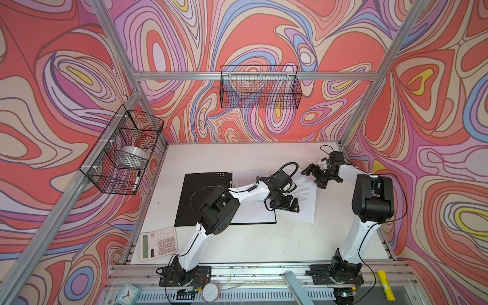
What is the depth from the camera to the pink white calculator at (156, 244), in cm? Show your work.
Edge pixels: (140, 244), (172, 244)
Actual size ≈ 13.3 cm
Size in the image = 172 − 140 = 32 px
Focal length ≈ 190 px
Distance = focal length × actual size ÷ size in the image = 190 × 13.3 ÷ 32 = 79.0 cm
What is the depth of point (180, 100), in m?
1.037
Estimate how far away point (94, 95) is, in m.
0.694
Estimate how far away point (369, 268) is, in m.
0.652
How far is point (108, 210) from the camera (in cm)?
76.4
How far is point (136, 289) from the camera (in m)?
0.691
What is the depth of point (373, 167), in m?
0.998
